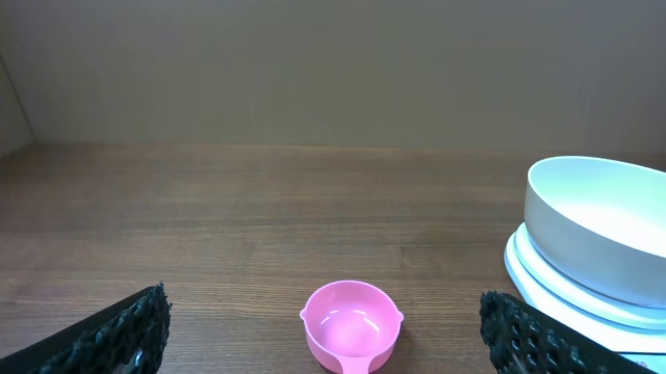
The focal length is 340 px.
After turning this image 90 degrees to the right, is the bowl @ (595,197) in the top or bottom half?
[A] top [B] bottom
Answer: [B]
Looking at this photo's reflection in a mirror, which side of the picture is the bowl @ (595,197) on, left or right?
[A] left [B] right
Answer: [A]
